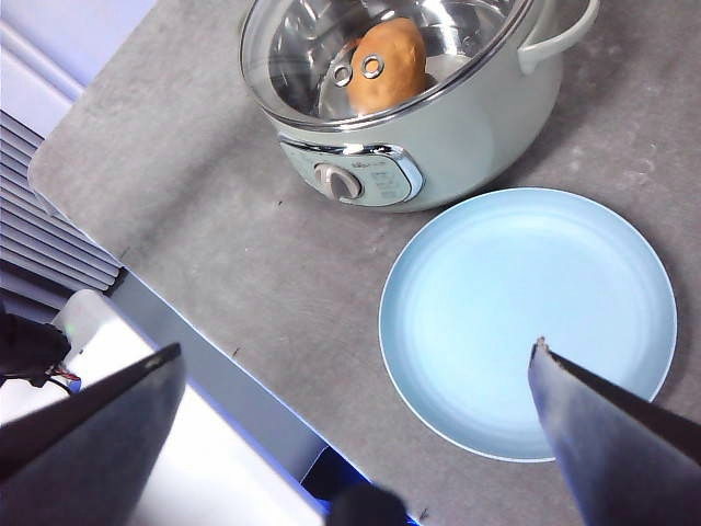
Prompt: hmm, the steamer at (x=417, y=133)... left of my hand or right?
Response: right

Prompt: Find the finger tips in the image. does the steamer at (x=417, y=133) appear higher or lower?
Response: higher

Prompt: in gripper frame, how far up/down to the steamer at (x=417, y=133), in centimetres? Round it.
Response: up: 3

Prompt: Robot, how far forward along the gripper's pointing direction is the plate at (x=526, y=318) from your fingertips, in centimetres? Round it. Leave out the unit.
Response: 21

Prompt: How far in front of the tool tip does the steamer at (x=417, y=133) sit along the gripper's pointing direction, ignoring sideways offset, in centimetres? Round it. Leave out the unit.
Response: 23

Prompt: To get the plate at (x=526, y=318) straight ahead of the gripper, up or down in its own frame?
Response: down

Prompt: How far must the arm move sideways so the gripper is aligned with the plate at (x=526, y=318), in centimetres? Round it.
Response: right: 12

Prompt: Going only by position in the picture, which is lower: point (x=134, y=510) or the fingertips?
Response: point (x=134, y=510)

